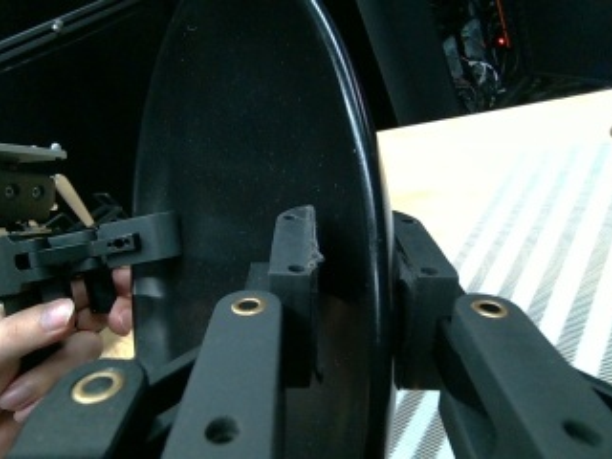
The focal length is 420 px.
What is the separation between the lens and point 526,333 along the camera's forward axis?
64 millimetres

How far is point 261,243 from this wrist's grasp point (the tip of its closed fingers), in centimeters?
5.7

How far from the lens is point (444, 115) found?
5.237 feet

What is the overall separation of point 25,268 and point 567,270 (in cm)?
31.6

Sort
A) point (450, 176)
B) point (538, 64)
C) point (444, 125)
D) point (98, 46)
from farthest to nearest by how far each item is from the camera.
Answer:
point (538, 64), point (98, 46), point (444, 125), point (450, 176)

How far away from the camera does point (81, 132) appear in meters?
1.157

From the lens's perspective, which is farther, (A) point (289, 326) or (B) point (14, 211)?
(B) point (14, 211)

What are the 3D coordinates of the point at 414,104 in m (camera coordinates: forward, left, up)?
(1.610, -0.421, 0.488)

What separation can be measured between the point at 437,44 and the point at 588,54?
572 millimetres

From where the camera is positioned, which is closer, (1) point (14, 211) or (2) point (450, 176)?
(1) point (14, 211)

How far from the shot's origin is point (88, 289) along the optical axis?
0.805ft

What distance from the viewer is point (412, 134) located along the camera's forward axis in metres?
0.577

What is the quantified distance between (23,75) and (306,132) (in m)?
1.245

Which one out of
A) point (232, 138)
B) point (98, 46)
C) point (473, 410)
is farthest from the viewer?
point (98, 46)

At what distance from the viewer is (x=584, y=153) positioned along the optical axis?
358 millimetres

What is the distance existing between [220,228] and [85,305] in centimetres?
12.3

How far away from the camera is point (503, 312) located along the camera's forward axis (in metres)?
0.070

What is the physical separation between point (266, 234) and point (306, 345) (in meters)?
0.086

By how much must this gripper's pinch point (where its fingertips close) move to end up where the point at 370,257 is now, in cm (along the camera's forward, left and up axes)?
(-3.8, -0.1, 0.2)

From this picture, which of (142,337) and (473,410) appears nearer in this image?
(473,410)

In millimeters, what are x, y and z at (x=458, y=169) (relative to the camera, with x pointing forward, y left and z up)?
(441, -162, 64)

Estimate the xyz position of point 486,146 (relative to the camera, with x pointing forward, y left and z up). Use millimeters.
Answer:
(451, -198, 91)

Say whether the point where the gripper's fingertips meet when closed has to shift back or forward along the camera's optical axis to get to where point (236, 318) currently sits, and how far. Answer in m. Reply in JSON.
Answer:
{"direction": "back", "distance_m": 0.045}

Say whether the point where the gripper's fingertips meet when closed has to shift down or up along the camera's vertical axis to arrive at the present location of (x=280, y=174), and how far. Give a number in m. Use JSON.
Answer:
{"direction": "up", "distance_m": 0.025}

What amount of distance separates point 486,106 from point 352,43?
2.176 ft

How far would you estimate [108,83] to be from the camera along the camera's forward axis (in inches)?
46.94

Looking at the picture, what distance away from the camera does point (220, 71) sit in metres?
0.174
